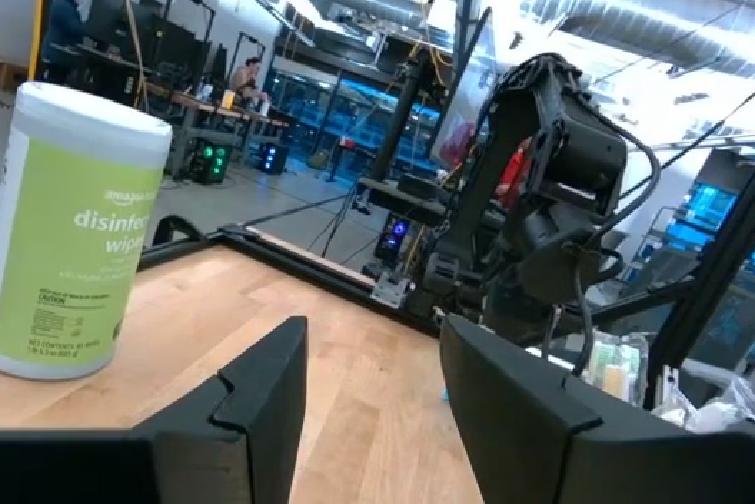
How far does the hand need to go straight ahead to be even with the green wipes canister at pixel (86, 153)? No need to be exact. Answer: Roughly 22 centimetres ahead of the tips.
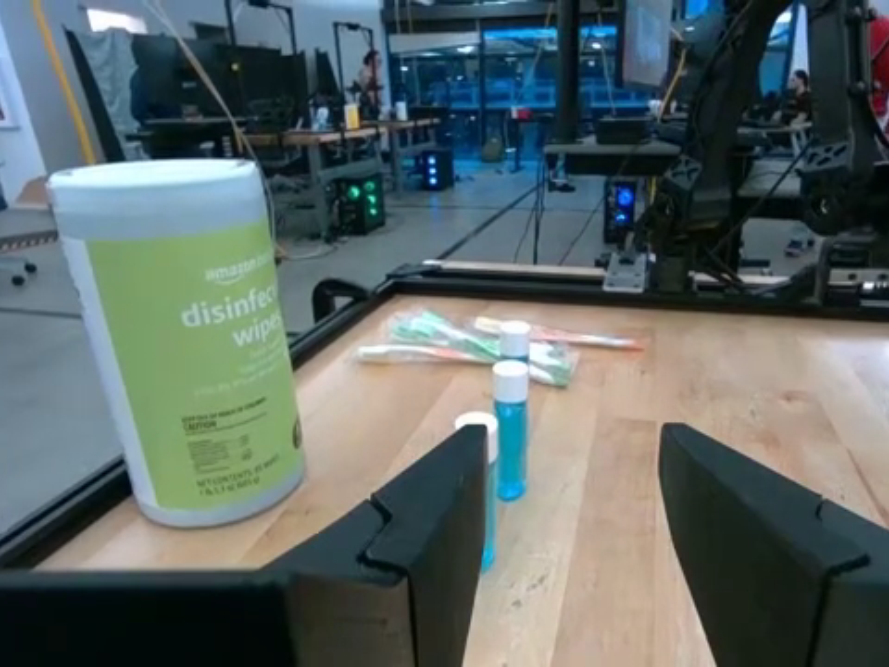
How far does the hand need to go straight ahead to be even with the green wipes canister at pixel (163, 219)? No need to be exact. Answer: Roughly 22 centimetres ahead of the tips.
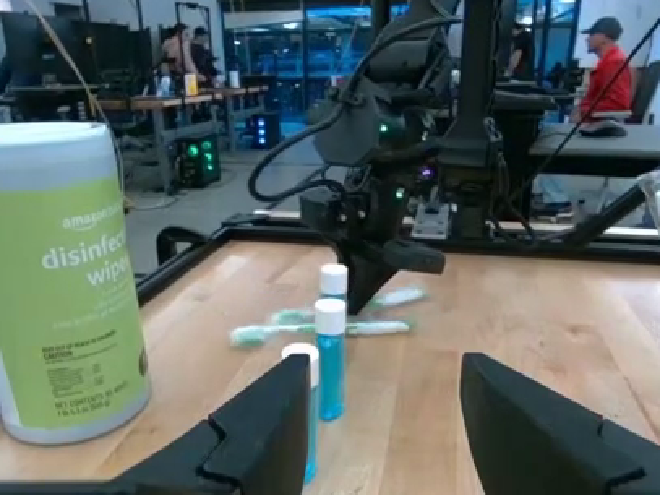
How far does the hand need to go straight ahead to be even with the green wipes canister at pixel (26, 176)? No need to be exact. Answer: Roughly 22 centimetres ahead of the tips.
